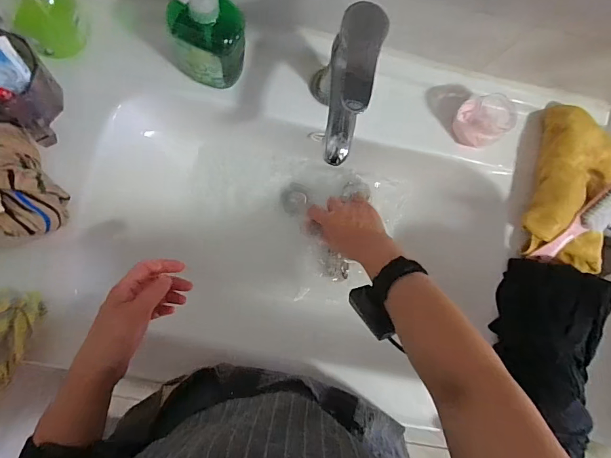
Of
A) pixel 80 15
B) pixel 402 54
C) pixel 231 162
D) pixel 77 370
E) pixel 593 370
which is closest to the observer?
pixel 77 370

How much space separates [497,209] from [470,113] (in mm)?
145

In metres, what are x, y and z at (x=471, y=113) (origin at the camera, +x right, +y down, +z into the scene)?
(0.212, -0.151, 0.521)

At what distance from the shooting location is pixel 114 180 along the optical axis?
1.671ft

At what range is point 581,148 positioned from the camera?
54.0 centimetres

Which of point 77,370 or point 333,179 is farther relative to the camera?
point 333,179

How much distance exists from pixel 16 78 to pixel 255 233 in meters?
0.38

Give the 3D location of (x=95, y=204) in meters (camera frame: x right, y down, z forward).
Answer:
(-0.274, -0.033, 0.495)

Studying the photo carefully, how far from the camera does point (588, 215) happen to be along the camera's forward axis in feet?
1.77

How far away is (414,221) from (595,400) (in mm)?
1025

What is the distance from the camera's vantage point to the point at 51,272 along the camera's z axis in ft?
1.52

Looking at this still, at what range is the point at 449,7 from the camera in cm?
47.8

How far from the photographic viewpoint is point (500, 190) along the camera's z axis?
586 mm

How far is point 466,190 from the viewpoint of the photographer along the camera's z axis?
1.912 ft

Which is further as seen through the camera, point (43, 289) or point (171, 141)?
point (171, 141)

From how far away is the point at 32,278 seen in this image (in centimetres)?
45.0

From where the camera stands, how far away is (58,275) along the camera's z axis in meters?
0.47

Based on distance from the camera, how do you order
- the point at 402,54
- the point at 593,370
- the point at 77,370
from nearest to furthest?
the point at 77,370 < the point at 402,54 < the point at 593,370

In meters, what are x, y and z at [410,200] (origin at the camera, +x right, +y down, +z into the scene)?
(0.164, -0.048, 0.641)

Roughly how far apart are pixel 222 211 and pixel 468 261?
1.236 ft

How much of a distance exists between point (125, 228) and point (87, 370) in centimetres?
23.4

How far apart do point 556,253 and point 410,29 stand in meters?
0.36

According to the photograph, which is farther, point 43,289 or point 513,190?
point 513,190
